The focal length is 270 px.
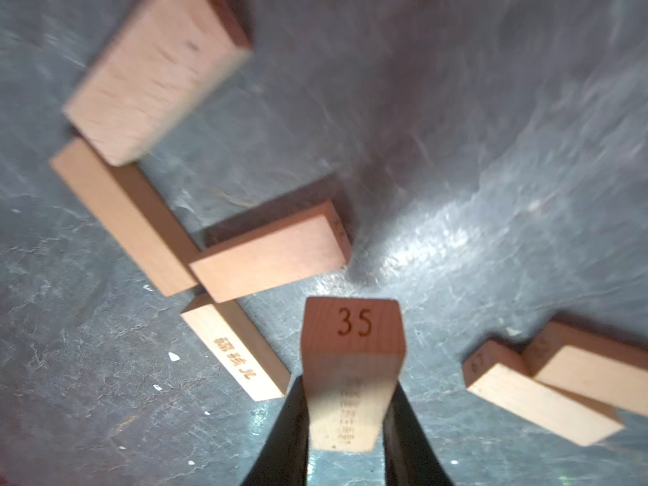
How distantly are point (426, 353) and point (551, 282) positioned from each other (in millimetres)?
71

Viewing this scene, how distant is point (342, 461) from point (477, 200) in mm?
226

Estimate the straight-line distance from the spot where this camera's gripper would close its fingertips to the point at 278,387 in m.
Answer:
0.096

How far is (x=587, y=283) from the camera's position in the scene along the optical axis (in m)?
0.115

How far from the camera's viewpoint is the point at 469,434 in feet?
0.598

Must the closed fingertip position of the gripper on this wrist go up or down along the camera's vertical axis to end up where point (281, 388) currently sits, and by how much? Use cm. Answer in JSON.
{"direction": "down", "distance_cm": 3.8}

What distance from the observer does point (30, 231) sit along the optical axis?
0.576 feet

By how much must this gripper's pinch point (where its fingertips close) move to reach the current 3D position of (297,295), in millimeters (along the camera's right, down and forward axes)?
(-22, -21, 60)

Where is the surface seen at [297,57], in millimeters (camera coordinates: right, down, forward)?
(-10, -64, 100)

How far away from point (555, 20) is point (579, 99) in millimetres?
26

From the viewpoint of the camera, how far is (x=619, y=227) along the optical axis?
0.101 m

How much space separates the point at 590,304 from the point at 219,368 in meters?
0.224

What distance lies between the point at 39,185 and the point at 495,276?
0.786 ft

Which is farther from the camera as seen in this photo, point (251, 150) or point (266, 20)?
point (251, 150)

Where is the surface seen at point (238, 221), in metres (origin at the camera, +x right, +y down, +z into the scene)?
(-0.043, -0.010, 0.140)

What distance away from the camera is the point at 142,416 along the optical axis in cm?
26.4

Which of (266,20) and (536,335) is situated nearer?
(266,20)

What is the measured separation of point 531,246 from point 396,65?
3.56 inches

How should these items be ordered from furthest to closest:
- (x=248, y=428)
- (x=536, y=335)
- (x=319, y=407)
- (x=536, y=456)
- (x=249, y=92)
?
(x=248, y=428) > (x=536, y=456) > (x=536, y=335) > (x=249, y=92) > (x=319, y=407)

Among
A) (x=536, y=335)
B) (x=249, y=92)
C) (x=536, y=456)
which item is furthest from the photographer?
(x=536, y=456)

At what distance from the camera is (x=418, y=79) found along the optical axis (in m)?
0.095

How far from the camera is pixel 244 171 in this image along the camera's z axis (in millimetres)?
127

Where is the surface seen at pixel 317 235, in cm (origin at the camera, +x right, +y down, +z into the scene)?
(-0.3, -0.3, 11.8)

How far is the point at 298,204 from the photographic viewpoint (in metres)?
0.129

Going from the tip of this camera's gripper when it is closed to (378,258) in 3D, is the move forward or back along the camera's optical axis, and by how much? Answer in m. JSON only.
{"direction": "forward", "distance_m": 0.037}

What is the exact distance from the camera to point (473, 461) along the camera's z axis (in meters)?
0.196

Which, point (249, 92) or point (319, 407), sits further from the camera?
point (249, 92)
